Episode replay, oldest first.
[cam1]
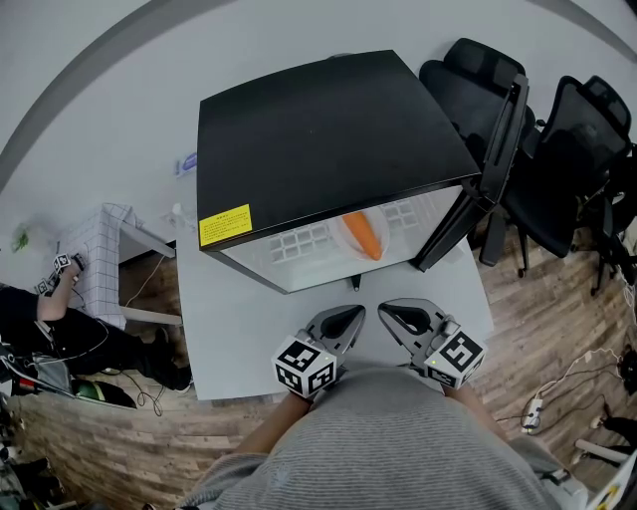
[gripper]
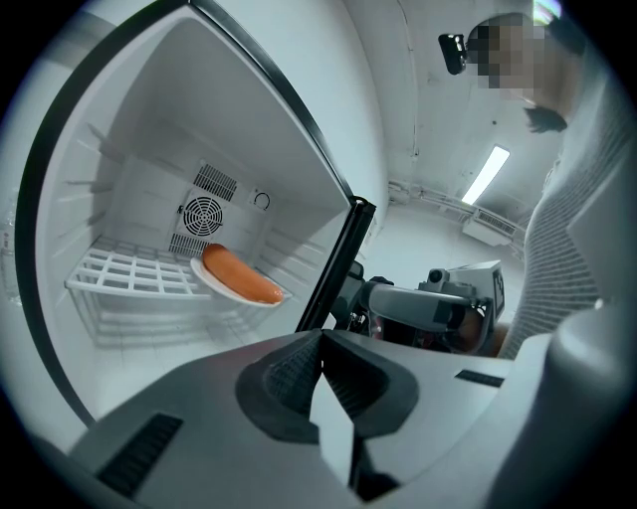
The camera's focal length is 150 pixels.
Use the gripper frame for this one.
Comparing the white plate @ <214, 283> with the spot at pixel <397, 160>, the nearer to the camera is the white plate @ <214, 283>.
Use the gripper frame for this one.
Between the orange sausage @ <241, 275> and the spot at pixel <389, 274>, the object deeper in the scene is the spot at pixel <389, 274>.
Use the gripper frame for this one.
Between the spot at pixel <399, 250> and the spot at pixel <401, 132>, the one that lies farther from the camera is the spot at pixel <399, 250>.
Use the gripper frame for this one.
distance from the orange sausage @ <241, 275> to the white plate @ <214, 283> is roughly 0.04 m
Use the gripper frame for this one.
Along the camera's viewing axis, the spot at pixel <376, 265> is 3.24 m out.
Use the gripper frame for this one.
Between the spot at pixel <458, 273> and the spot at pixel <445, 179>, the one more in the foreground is the spot at pixel <458, 273>.
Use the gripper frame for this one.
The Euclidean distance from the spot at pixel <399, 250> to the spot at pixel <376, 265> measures 0.61 m.
